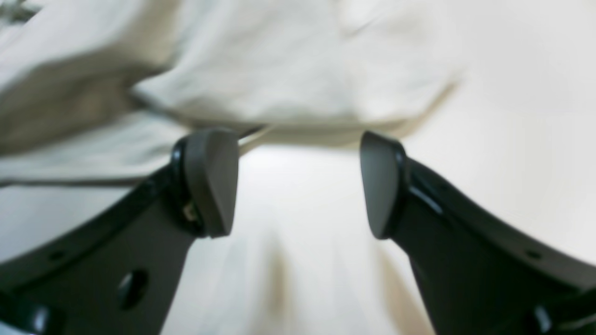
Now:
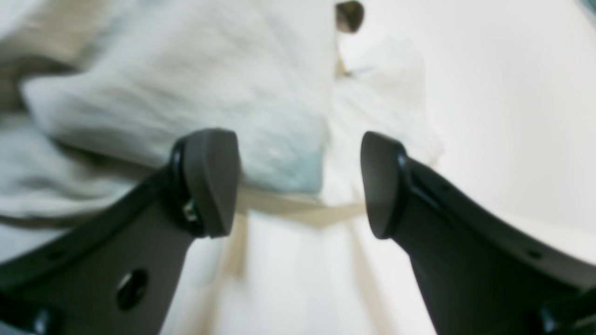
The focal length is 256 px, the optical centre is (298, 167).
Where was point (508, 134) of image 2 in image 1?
[533, 40]
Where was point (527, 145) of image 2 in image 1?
[557, 46]
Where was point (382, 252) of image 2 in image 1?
[432, 160]
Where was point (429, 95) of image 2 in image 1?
[443, 26]
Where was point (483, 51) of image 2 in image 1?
out of view
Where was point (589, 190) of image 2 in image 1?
out of view
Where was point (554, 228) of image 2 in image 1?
out of view
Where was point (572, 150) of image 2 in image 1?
out of view
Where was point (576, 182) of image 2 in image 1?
out of view
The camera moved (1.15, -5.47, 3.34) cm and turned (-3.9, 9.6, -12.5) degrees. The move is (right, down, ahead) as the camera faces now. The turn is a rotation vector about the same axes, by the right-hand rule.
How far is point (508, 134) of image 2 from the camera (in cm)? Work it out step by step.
Match in image 1: (533, 40)
Lens distortion: small
Without the rotation = (533, 40) rotated by (3.9, -9.6, 12.5) degrees = (489, 81)
Parallax in y = 81 − 134 = -53 px
Pixels from centre = 81 − 167 = -86 px
Depth = (focal length × move down − pixels from centre × move ahead) / parallax = (256 × (-5.47) − (-86) × 3.34) / (-53) = (-1400.32 − (-287.24)) / (-53) = -1113.08 / (-53) = 21.0 cm
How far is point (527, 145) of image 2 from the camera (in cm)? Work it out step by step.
Match in image 1: (557, 46)
Lens distortion: small
Without the rotation = (557, 46) rotated by (3.9, -9.6, 12.5) degrees = (505, 92)
Parallax in y = 92 − 145 = -53 px
Pixels from centre = 92 − 167 = -75 px
Depth = (focal length × move down − pixels from centre × move ahead) / parallax = (256 × (-5.47) − (-75) × 3.34) / (-53) = (-1400.32 − (-250.5)) / (-53) = -1149.82 / (-53) = 21.7 cm
